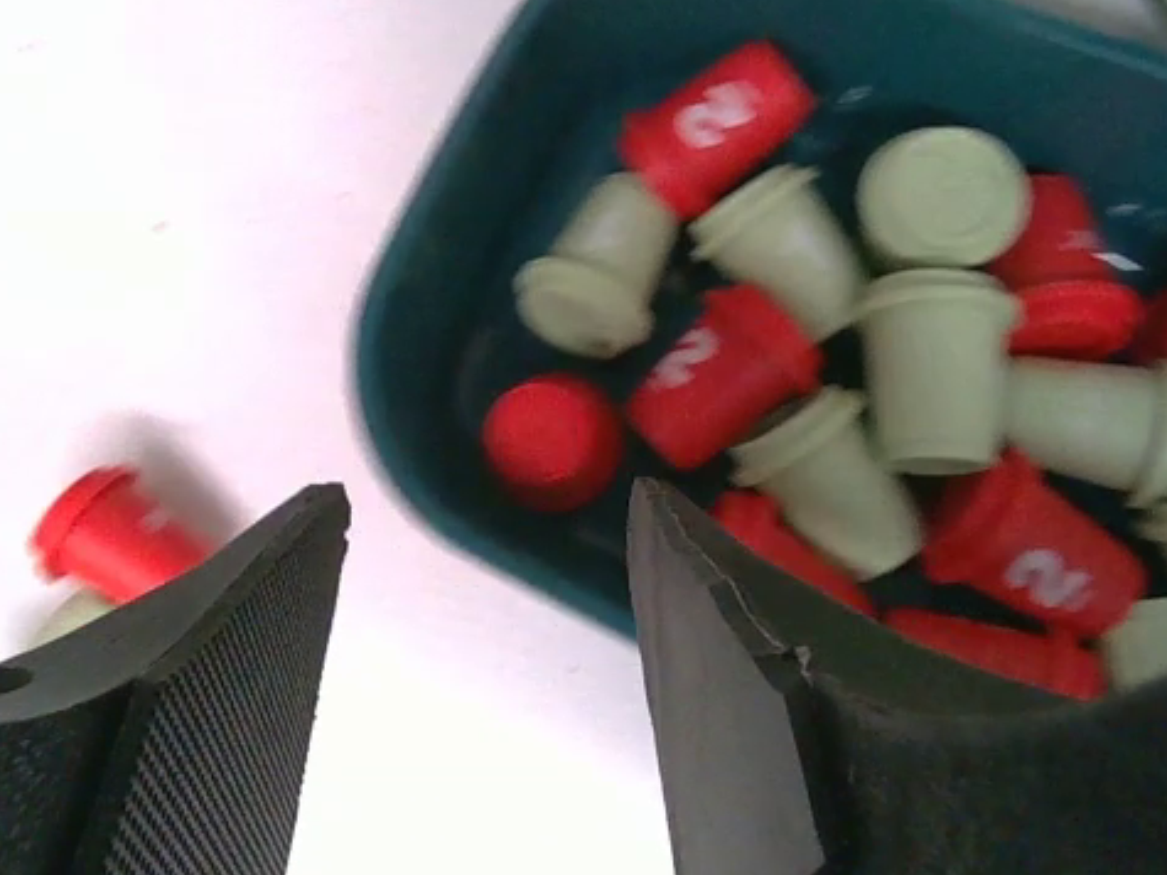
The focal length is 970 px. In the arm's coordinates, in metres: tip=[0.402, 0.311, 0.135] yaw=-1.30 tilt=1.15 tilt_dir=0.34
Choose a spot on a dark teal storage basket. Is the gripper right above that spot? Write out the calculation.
Dark teal storage basket: pixel (443, 244)
Spot straight below the gripper: (502, 550)
Error right in the picture ≈ -0.015 m
Error up in the picture ≈ 0.075 m
Picture right, in the arm's axes = (cos(yaw), sin(yaw)) = (cos(-1.30), sin(-1.30)) = (0.267, -0.964)
Picture up, in the arm's axes = (-sin(yaw), cos(yaw)) = (0.964, 0.267)
Move = error right × picture right + error up × picture up = -0.015 × (0.267, -0.964) + 0.075 × (0.964, 0.267) = (0.068, 0.034) m
New position = tip + move = (0.402, 0.311) + (0.068, 0.034) = (0.470, 0.345) m
Length of the move = √(0.068² + 0.034²) = 0.076 m
Lined up (within 0.02 m)? 0.076 ≥ 0.02, so no
